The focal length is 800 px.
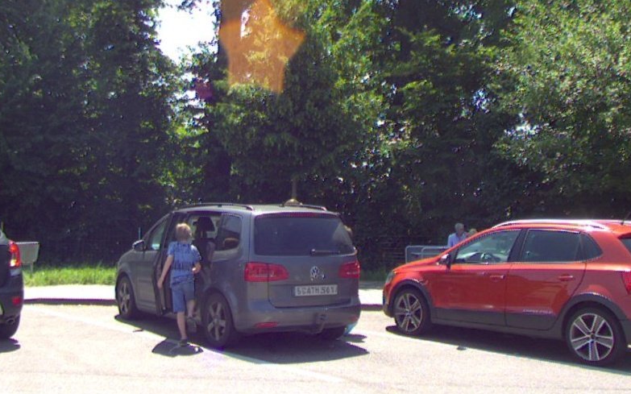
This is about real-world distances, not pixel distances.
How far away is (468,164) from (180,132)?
1184 cm

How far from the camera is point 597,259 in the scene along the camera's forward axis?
888 cm

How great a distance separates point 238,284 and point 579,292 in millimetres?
3601

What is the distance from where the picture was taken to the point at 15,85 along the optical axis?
2507cm

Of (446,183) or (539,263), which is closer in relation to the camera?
(539,263)

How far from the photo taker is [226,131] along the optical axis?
62.1 ft

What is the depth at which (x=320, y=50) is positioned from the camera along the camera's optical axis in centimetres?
1876

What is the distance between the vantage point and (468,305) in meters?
9.90

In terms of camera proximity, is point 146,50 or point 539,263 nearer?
point 539,263

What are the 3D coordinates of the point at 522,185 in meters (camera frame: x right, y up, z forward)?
(5.90, 0.30, 24.33)

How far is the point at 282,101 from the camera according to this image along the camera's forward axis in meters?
17.8

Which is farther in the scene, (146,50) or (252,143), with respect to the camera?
(146,50)

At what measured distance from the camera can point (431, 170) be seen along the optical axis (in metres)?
25.3

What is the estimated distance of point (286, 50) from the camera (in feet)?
62.2

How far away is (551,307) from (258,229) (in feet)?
10.8

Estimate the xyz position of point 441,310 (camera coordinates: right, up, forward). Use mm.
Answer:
(1528, -1367, 10286)

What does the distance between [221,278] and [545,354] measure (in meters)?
3.62

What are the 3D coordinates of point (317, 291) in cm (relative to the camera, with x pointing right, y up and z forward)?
(1, -101, 904)

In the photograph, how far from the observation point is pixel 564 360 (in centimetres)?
878

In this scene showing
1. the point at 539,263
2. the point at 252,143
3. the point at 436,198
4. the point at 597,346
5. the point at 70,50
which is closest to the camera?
the point at 597,346

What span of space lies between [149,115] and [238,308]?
1899cm

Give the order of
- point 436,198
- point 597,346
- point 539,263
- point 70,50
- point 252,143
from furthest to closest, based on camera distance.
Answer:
point 70,50, point 436,198, point 252,143, point 539,263, point 597,346

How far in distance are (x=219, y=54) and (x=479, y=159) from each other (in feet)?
28.8
